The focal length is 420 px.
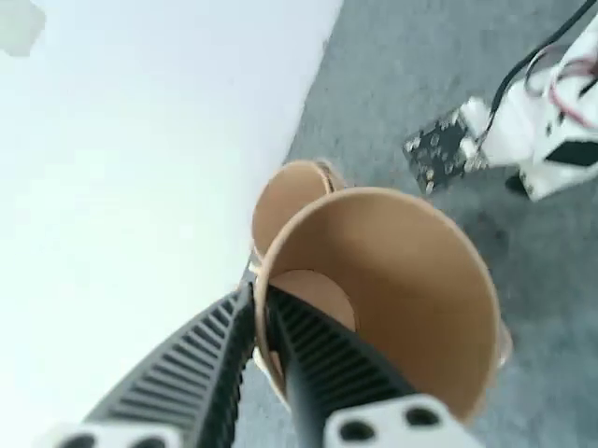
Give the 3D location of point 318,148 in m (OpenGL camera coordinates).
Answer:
(0.031, 0.104, -0.579)

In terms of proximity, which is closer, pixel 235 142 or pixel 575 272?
pixel 575 272

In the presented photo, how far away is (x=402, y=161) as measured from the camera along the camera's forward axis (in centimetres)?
45.8

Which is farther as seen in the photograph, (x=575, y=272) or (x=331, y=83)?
(x=331, y=83)

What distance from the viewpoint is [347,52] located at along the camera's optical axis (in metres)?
0.593

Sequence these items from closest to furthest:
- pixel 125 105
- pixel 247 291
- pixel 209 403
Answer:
pixel 209 403
pixel 247 291
pixel 125 105

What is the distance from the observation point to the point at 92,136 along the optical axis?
18.49 inches

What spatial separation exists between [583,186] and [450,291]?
242 mm

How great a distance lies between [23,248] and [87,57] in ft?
0.711

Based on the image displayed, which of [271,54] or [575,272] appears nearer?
[575,272]

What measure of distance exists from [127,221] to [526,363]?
0.437 m

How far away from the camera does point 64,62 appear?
439 mm

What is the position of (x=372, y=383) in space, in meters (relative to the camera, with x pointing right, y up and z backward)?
(0.016, -0.032, -0.086)

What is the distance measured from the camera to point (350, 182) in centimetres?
50.8

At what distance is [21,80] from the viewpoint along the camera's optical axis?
0.422m

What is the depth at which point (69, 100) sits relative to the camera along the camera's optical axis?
44.8 centimetres

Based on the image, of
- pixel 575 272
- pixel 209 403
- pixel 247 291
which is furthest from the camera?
pixel 575 272

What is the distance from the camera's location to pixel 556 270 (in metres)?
0.316

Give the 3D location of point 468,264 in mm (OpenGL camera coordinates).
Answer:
(57, -13, -141)

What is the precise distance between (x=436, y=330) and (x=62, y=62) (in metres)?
0.457

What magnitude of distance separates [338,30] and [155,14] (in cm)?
25.9

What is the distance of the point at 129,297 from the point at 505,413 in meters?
0.432

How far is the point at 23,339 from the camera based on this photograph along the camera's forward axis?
0.480 metres
